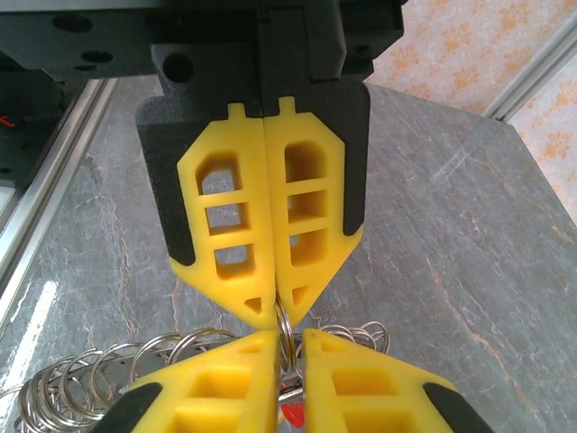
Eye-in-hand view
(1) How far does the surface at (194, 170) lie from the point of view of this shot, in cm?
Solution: 7.8 centimeters
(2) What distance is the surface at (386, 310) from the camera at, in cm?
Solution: 35.6 centimeters
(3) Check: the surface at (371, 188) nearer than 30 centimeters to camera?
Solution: Nope
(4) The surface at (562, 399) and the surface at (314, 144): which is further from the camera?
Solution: The surface at (562, 399)
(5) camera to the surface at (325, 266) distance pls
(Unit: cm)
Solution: 9.8 centimeters
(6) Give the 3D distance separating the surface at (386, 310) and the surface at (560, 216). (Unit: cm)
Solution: 41.2 centimeters
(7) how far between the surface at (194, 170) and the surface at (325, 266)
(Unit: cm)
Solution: 4.4 centimeters
